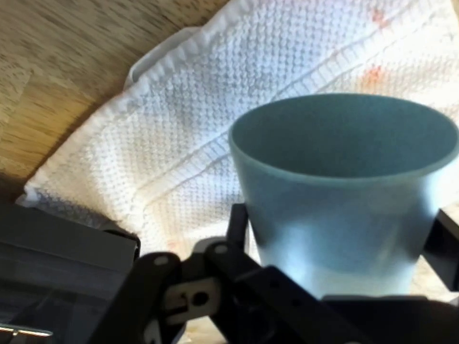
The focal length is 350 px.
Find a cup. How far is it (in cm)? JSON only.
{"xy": [344, 155], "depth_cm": 18.0}
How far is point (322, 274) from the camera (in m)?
0.123
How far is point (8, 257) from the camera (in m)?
0.201
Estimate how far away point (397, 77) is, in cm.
22.0
